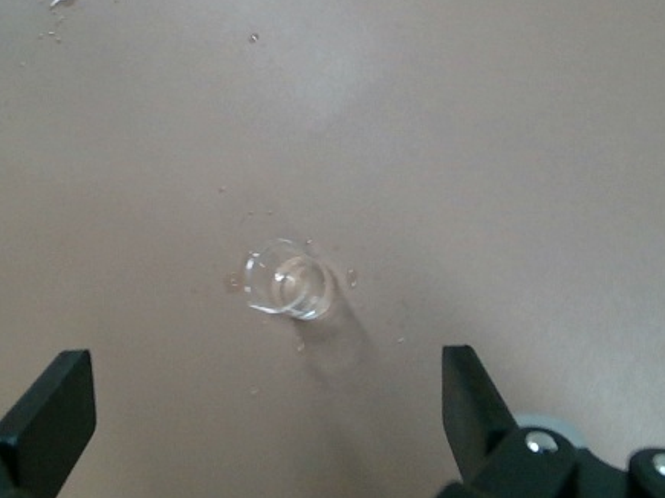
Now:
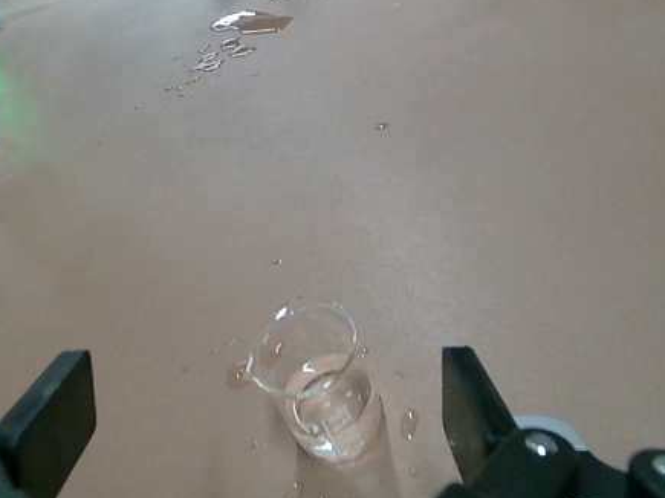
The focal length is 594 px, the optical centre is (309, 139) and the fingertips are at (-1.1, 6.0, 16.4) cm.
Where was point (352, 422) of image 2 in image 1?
[320, 296]
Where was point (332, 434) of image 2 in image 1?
[312, 306]
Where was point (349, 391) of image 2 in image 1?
[309, 272]
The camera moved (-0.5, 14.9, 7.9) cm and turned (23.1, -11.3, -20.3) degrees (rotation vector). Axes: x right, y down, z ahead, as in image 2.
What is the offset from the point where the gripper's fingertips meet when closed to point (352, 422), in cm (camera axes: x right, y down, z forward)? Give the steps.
In image 1: (320, 296)
Lens distortion: small
With the camera's turn undone = (320, 296) rotated by (-23.1, 11.3, 20.3) degrees = (335, 617)
Parallax in y = 617 − 422 = 195 px
Pixels from centre = 617 − 139 = 478 px
Depth = (focal length × move down − pixels from centre × move ahead) / parallax = (594 × 14.9 − 478 × 7.9) / 195 = (8850.6 − 3776.2) / 195 = 5074.4 / 195 = 26.0 cm
Right of the camera = (x − centre x) × depth / focal length = (352 − 309) × 26.0 / 594 = 1.9 cm
Down from the camera = (y − centre y) × depth / focal length = (422 − 139) × 26.0 / 594 = 12.4 cm
From the fingertips = (right, down, depth) − fingertips = (1.9, 12.4, 26.0) − (-1.1, 6.0, 16.4) = (3.0, 6.4, 9.6) cm
Is that point where the fingertips would close? no
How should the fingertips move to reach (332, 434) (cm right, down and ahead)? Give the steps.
In image 1: (312, 306)
Lens distortion: small
With the camera's turn undone = (312, 306) rotated by (-23.1, 11.3, 20.3) degrees = (321, 626)
Parallax in y = 626 − 434 = 192 px
Pixels from centre = 626 − 139 = 487 px
Depth = (focal length × move down − pixels from centre × move ahead) / parallax = (594 × 14.9 − 487 × 7.9) / 192 = (8850.6 − 3847.3) / 192 = 5003.3 / 192 = 26.1 cm
Right of the camera = (x − centre x) × depth / focal length = (332 − 309) × 26.1 / 594 = 1.0 cm
Down from the camera = (y − centre y) × depth / focal length = (434 − 139) × 26.1 / 594 = 13.0 cm
From the fingertips = (right, down, depth) − fingertips = (1.0, 13.0, 26.1) − (-1.1, 6.0, 16.4) = (2.1, 7.0, 9.7) cm
Is that point where the fingertips would close? no
